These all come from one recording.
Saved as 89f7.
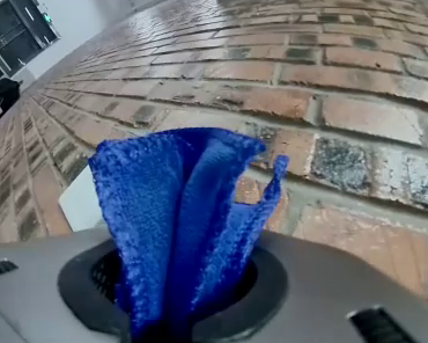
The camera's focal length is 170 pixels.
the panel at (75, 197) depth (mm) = 174
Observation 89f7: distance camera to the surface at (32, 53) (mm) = 1968
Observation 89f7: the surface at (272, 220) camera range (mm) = 127
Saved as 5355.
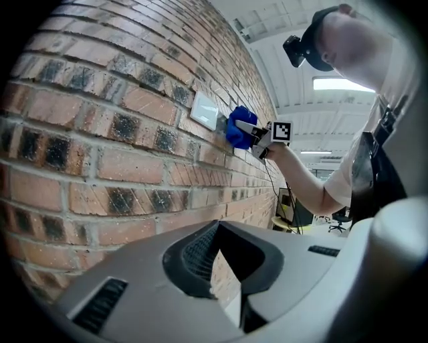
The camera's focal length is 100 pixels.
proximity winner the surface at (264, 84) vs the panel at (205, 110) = panel at (205, 110)
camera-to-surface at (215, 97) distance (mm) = 296
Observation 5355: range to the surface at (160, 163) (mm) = 183
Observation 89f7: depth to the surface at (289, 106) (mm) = 174
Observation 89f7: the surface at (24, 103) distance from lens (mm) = 828
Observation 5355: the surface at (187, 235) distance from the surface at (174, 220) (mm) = 163
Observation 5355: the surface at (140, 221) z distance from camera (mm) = 153
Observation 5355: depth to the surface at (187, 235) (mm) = 75
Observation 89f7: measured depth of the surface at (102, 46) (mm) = 841
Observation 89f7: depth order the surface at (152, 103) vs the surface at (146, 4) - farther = surface at (146, 4)
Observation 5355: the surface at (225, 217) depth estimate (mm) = 375
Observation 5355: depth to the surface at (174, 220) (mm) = 209
